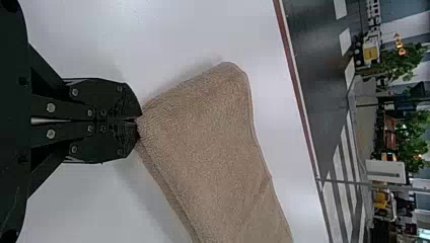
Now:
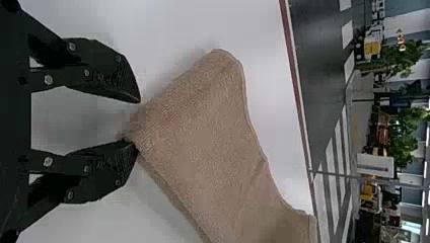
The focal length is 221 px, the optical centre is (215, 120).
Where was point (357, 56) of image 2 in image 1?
[357, 62]
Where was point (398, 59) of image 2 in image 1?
[398, 62]
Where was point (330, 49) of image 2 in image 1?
[329, 56]
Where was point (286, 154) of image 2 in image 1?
[291, 160]
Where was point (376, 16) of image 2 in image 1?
[373, 22]
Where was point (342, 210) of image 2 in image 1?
[355, 219]
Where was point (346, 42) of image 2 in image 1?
[344, 48]
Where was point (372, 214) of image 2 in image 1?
[387, 222]
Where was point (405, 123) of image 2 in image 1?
[412, 126]
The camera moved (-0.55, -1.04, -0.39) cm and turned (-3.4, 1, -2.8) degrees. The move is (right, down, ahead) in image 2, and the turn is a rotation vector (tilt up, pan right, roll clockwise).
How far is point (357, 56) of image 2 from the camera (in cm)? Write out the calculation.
In image 1: (357, 62)
Lens distortion: small
Corrected for the turn = (357, 62) rotated by (3.4, -1, 2.8) degrees = (357, 55)
Parallax in y = 55 - 56 = -1 px, too small to triangulate
Estimated depth: about 734.8 cm
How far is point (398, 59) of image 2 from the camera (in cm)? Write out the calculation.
In image 1: (398, 62)
Lens distortion: small
Corrected for the turn = (398, 62) rotated by (3.4, -1, 2.8) degrees = (397, 58)
Parallax in x = 397 - 398 = -1 px, too small to triangulate
Estimated depth: about 726.1 cm
